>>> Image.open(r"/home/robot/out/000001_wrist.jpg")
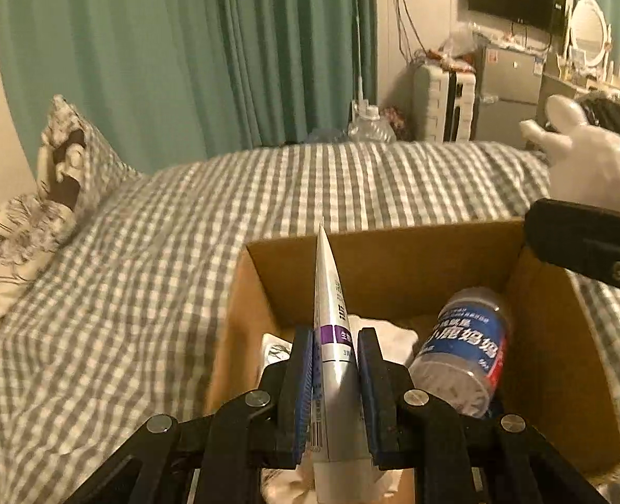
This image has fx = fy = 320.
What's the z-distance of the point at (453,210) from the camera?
36.6 cm

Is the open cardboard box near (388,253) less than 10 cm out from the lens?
no

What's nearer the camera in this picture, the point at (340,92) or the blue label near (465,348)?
the blue label near (465,348)

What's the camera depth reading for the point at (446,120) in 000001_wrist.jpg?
152.0 cm

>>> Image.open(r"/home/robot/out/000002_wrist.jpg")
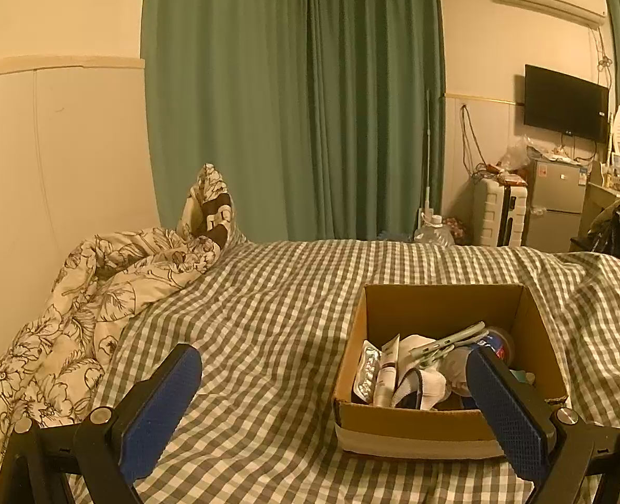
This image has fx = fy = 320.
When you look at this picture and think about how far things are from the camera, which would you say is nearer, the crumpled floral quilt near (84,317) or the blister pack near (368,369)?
the blister pack

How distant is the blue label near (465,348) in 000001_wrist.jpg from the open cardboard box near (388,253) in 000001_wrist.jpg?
8.6 cm

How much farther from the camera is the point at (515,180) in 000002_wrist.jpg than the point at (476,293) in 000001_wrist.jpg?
136.3 cm

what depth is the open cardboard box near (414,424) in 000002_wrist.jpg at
23.7 cm

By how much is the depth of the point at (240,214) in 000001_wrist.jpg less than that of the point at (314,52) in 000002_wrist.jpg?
158.1 cm

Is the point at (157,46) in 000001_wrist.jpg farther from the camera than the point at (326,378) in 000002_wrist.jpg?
yes

